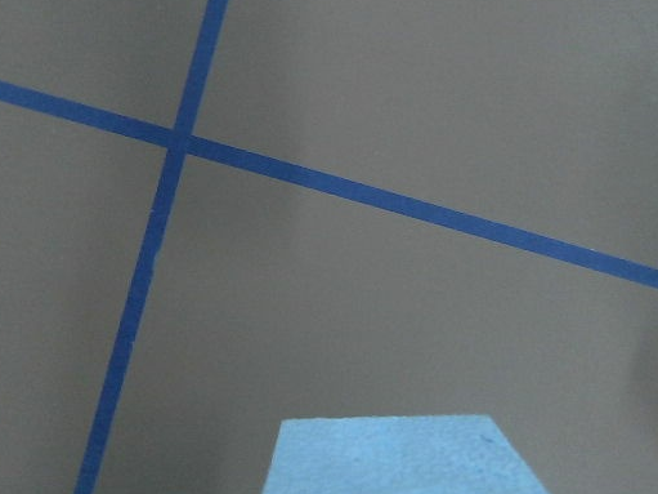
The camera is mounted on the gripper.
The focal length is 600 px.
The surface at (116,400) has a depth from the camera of 330mm.
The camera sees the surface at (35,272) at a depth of 325mm.
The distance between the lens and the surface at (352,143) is 315mm.
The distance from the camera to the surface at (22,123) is 318mm.
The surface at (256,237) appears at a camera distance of 321mm.
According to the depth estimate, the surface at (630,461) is 328mm from the camera.
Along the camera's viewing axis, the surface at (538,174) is 315mm out.
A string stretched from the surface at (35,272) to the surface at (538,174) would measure 274mm.
